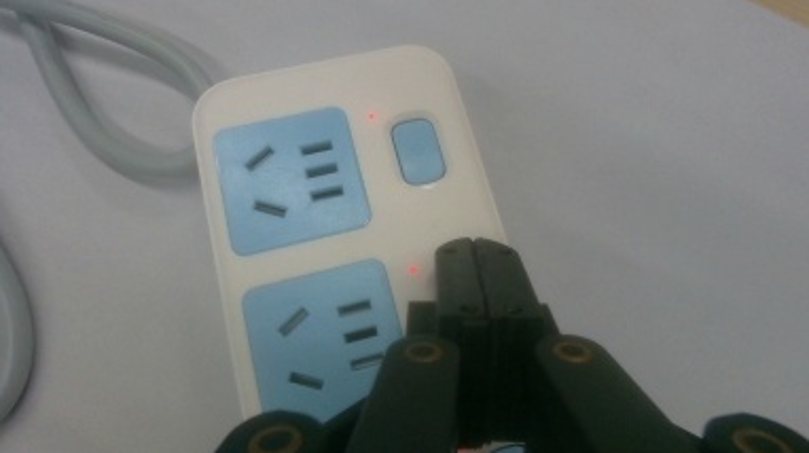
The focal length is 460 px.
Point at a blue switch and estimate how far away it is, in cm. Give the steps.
Location: (420, 151)
Opposite edges: (409, 121), (427, 182)
Apparent span = sqrt((427 - 409)^2 + (182 - 121)^2) = 64 px
True span: about 1.7 cm
Distance = focal length * true span / apparent span = 460 * 1.7 / 64 = 12.2 cm
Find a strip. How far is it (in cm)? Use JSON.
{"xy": [333, 206], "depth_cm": 11.4}
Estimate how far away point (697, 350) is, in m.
0.143
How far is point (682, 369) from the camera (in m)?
0.141
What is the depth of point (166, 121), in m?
0.147
